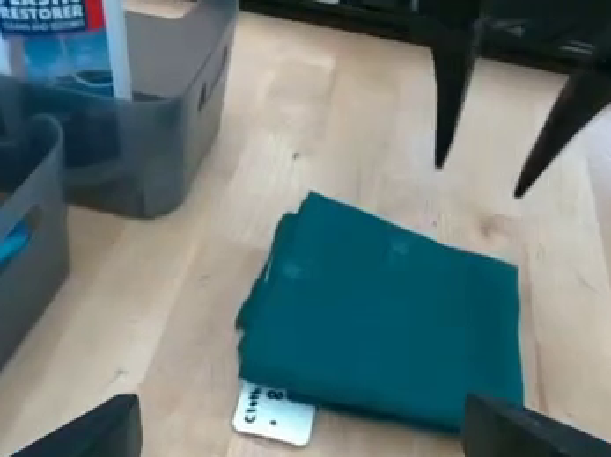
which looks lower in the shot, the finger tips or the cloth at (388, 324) In the shot, the finger tips appear lower than the cloth at (388, 324).
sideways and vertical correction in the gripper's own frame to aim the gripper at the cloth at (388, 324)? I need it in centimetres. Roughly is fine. Go 6 centimetres right and 5 centimetres down.
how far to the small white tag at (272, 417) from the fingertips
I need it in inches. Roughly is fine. That's about 6 inches.
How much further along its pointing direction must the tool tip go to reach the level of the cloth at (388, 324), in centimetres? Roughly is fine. 16 centimetres or so.
